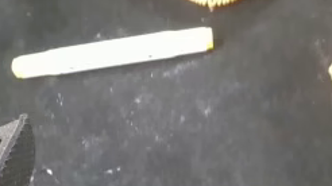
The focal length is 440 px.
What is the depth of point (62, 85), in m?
0.333
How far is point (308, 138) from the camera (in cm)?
27.0
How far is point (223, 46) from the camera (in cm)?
32.0
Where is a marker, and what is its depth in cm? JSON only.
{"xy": [112, 51], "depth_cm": 32.6}
